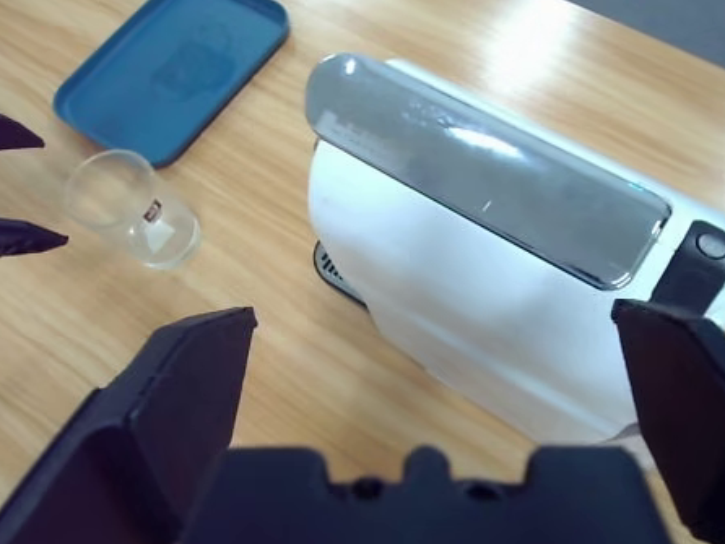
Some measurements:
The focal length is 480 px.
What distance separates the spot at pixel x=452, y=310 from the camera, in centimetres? ~23.6 centimetres
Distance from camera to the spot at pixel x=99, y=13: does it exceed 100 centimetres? No
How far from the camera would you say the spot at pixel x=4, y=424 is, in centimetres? ~44.3 centimetres
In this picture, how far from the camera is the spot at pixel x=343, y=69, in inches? ~9.4 inches
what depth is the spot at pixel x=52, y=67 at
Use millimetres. ~608 millimetres
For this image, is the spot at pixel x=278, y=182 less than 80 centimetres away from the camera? Yes
